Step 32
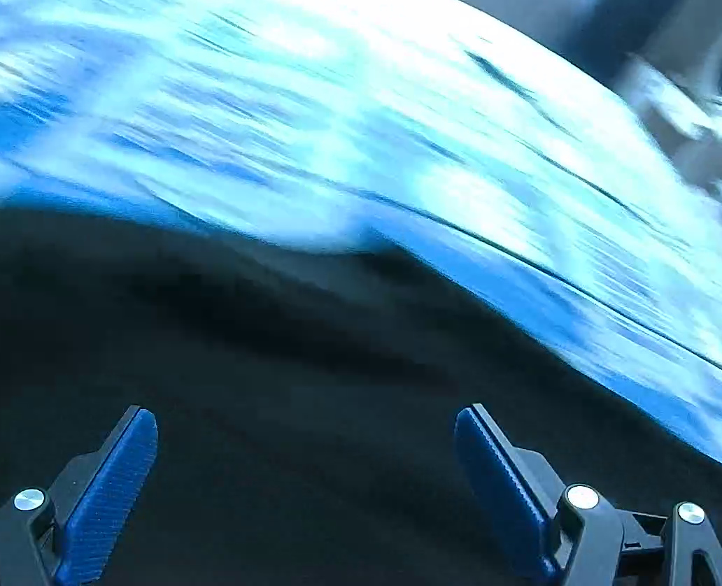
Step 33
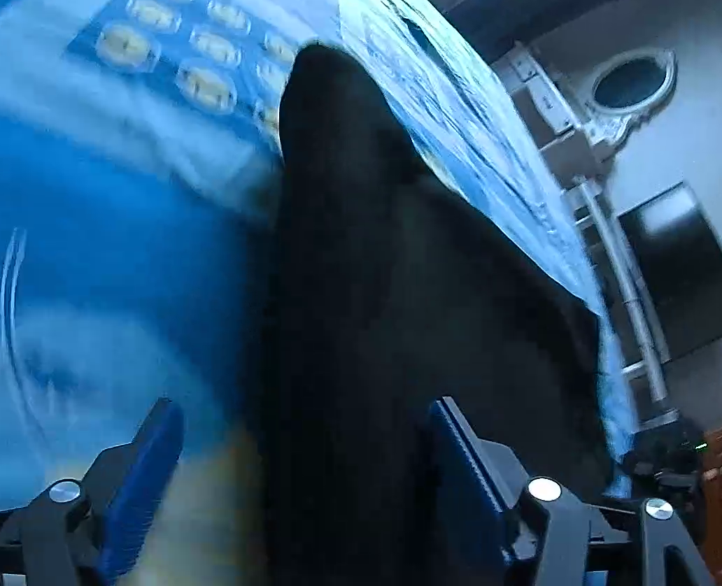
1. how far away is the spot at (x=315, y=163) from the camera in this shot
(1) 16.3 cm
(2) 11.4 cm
1
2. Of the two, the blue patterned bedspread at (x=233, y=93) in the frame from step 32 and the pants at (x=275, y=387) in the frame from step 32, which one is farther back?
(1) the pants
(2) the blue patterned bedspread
2
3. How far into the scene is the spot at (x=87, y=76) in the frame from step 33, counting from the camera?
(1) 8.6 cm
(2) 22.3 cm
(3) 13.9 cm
3
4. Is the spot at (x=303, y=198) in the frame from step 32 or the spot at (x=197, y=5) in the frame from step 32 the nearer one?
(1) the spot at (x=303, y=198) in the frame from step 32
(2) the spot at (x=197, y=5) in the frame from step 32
1
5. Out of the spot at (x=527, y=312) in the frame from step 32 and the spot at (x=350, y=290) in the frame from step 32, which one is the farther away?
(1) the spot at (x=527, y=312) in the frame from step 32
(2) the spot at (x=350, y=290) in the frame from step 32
1
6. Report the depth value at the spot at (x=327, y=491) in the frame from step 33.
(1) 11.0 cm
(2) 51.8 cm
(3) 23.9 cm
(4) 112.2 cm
1
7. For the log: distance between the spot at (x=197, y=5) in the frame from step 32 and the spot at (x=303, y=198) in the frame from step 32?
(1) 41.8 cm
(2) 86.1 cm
1
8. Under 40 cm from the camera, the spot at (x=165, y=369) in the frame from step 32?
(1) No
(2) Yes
2
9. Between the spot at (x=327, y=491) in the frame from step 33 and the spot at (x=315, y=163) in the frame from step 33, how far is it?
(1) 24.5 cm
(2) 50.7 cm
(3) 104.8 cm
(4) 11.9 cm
4
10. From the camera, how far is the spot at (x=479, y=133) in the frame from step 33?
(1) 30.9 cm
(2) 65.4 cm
2
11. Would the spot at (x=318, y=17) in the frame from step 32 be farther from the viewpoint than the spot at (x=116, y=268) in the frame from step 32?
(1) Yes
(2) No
1
